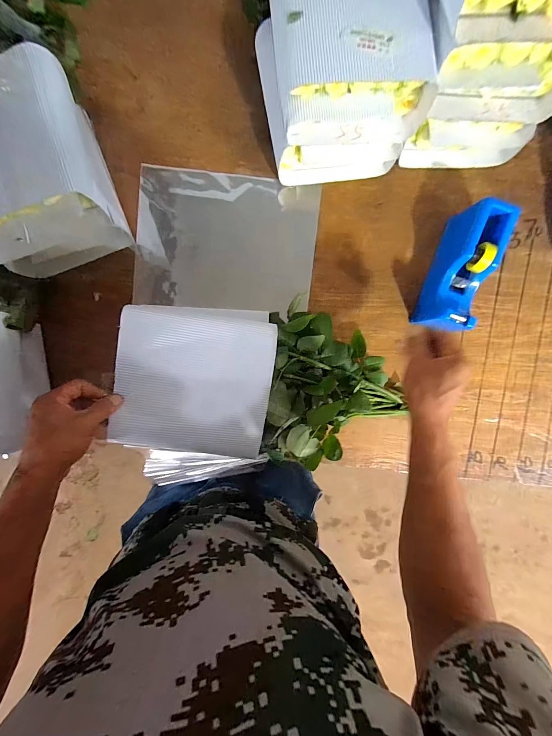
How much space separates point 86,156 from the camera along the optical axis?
1.416ft

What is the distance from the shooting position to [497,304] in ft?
1.828

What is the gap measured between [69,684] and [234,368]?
33.5cm

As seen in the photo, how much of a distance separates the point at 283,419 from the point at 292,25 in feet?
1.657

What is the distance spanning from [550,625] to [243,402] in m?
1.833

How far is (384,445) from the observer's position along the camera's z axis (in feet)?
1.899

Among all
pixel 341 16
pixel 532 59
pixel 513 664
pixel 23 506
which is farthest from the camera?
pixel 532 59

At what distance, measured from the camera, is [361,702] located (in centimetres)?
18.7

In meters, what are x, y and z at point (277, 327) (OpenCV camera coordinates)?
(0.002, -0.061, 0.452)

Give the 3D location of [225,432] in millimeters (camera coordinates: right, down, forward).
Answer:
(-74, 94, 445)

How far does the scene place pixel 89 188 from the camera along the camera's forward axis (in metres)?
0.424

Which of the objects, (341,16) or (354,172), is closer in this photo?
(341,16)

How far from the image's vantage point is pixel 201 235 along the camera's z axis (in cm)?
65.8

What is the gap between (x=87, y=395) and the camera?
0.394 metres

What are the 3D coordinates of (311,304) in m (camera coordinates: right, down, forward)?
(0.065, -0.117, 0.556)

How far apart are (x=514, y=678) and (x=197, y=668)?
232 mm

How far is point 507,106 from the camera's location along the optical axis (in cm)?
43.4

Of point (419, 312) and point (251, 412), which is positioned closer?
point (251, 412)

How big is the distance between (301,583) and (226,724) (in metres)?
0.183

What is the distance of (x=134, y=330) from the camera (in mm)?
391

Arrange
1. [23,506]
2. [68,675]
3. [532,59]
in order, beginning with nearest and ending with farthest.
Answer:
[68,675]
[23,506]
[532,59]

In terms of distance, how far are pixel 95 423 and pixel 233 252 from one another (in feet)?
1.608

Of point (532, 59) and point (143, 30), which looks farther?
point (143, 30)
